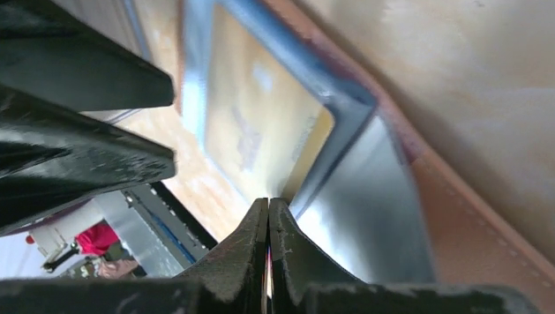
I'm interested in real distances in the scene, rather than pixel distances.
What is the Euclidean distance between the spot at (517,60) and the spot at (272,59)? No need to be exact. approx. 6 centimetres
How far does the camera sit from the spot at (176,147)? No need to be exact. approx. 26 centimetres
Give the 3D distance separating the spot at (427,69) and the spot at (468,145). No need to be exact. approx. 2 centimetres
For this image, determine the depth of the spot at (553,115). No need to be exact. approx. 7 centimetres
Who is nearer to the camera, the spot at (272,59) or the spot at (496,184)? the spot at (496,184)
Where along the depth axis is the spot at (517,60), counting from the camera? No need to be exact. approx. 7 centimetres
